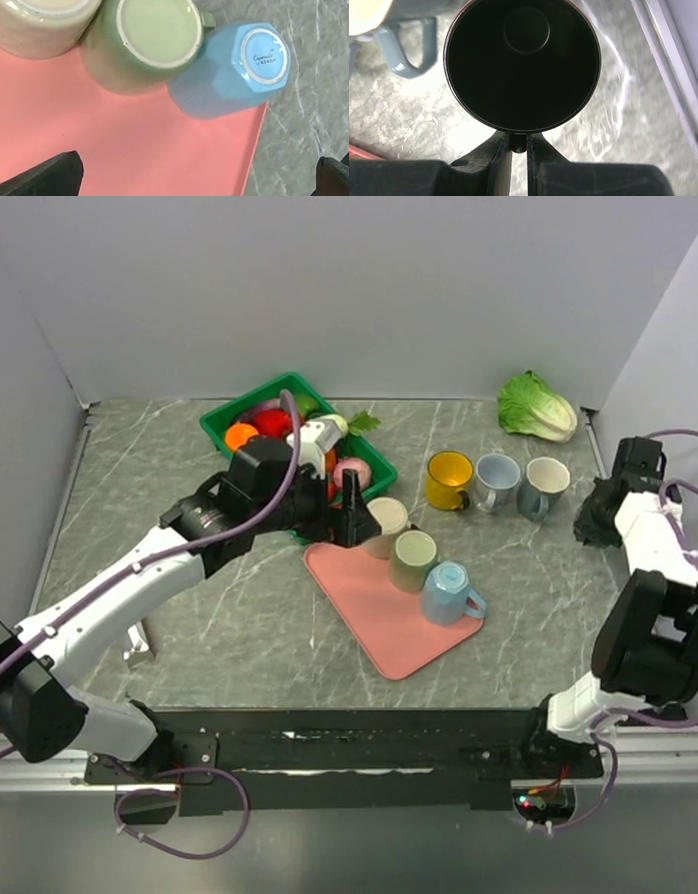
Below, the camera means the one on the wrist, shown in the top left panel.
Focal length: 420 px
What's the upside-down light blue ceramic mug seen at <239, 73>'s width? (in metres) A rough figure will do. Approx. 0.07 metres
What's the camera depth reading for the upside-down light blue ceramic mug seen at <239, 73>? (in metres) A rough figure will do. Approx. 0.33 metres
